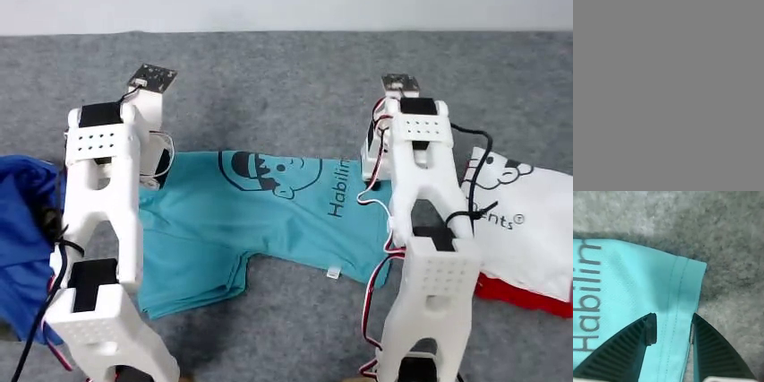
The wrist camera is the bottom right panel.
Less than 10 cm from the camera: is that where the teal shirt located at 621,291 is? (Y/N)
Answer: N
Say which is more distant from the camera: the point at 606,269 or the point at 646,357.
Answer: point at 646,357
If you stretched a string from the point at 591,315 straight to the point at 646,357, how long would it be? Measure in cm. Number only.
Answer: 5.2
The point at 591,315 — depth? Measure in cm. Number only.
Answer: 13.4
